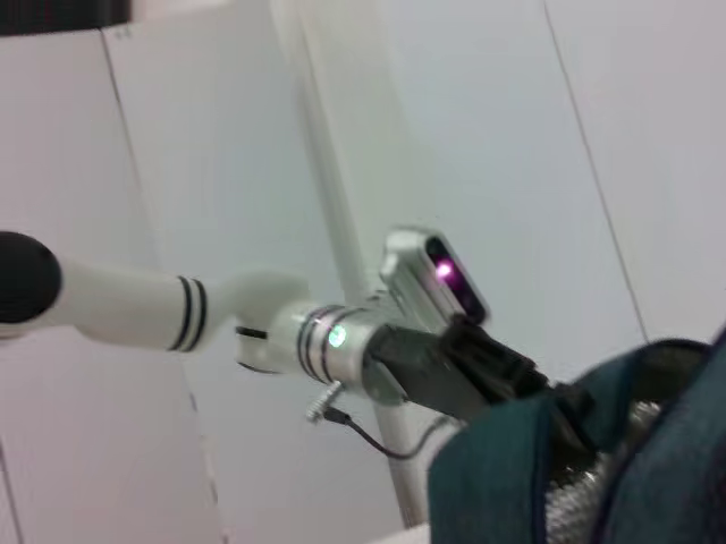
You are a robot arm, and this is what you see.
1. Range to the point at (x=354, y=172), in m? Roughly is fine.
1.24 m
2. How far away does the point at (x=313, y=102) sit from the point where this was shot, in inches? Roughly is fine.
53 in
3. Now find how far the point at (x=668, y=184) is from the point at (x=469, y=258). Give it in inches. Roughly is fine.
14 in
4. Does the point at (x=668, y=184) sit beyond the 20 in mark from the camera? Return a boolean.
True
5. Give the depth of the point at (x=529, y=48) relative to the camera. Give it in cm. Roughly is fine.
75 cm
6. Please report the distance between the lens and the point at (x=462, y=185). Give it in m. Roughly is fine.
0.93 m
